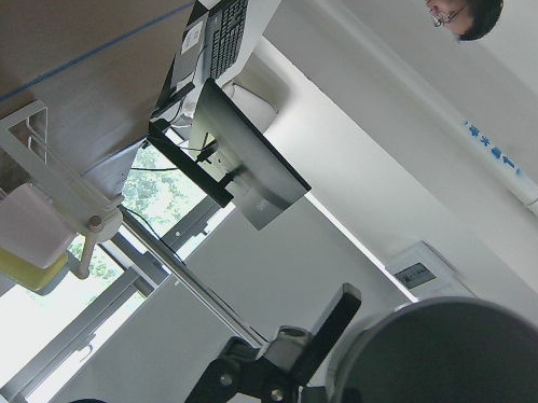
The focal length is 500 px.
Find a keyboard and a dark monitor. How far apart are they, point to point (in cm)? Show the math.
Keyboard: at (228, 14), depth ~ 121.4 cm
Dark monitor: at (237, 155), depth ~ 115.3 cm
Gap across the image ~ 34.3 cm
Depth gap = 121.4 - 115.3 = 6.1 cm
Straight-line distance = sqrt(gap across the image**2 + depth gap**2) = sqrt(34.3**2 + 6.1**2) = 34.8 cm
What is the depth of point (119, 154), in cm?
105.4
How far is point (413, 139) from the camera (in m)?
2.476
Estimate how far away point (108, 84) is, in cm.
76.3
